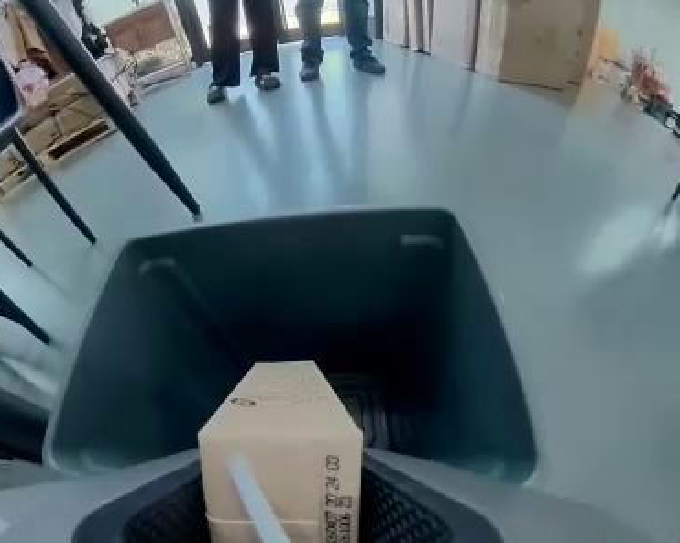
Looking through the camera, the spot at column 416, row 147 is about 81 cm away.
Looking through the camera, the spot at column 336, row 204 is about 64 cm away.
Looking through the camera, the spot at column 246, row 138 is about 93 cm away.
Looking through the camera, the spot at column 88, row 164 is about 105 cm away.
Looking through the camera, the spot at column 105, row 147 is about 115 cm away.
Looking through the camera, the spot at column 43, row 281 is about 54 cm away.
